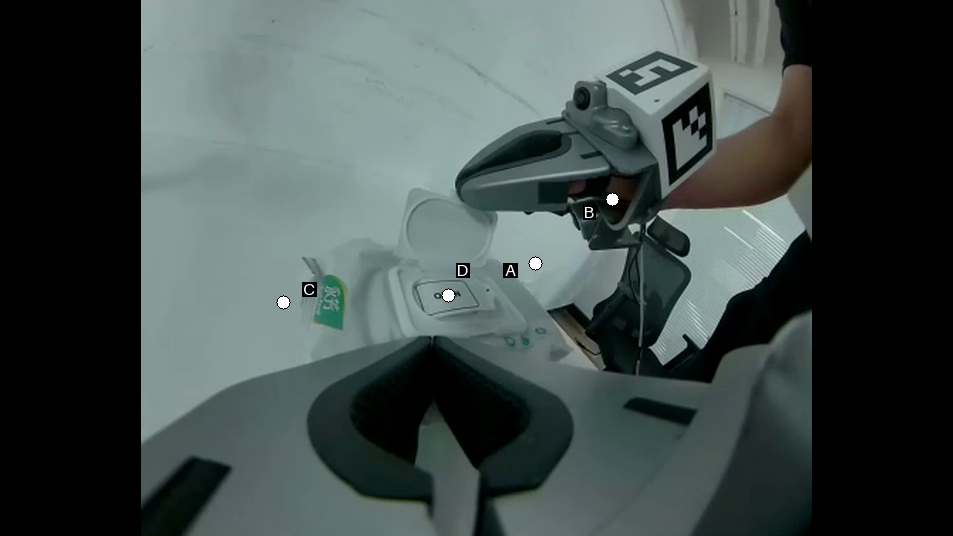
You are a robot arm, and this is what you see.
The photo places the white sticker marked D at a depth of 0.145 meters.
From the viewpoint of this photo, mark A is 1.243 meters away.
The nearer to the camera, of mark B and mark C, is mark C.
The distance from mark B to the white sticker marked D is 0.154 meters.
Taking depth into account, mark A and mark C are 1.219 meters apart.
